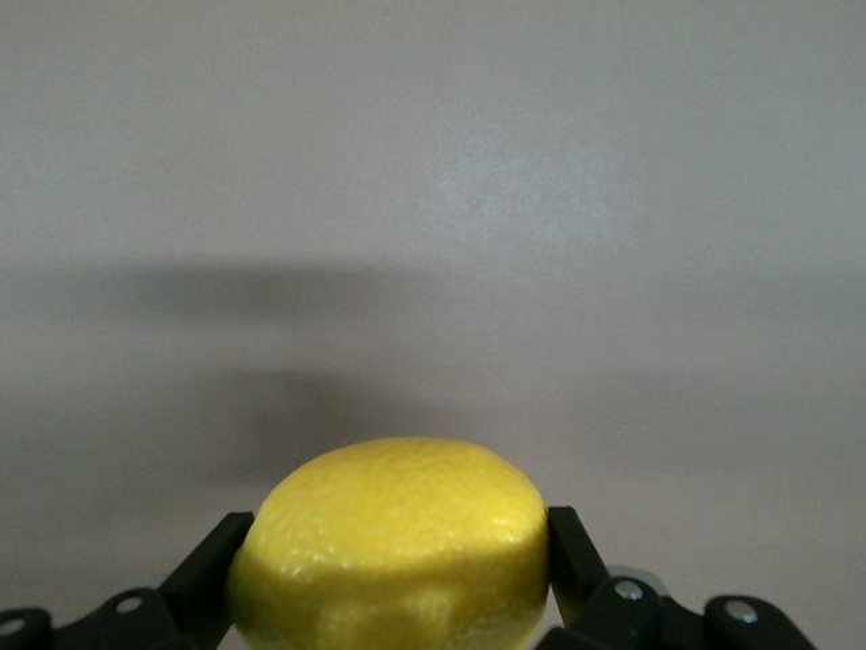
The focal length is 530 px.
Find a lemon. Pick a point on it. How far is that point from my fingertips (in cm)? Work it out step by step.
Where the fingertips would meet: at (401, 517), depth ≈ 16.4 cm
Lemon: at (398, 542), depth ≈ 11.9 cm
Forward = object depth - fingertip depth = 11.9 - 16.4 = -4.5 cm
Right of the fingertips ≈ 0.2 cm
Down from the fingertips ≈ -1.1 cm
Distance = √(forward² + right² + down²) = √((-4.5)² + 0.2² + (-1.1)²) = 4.6 cm
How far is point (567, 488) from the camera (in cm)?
29.9
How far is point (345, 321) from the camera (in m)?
0.277
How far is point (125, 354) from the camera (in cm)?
27.4
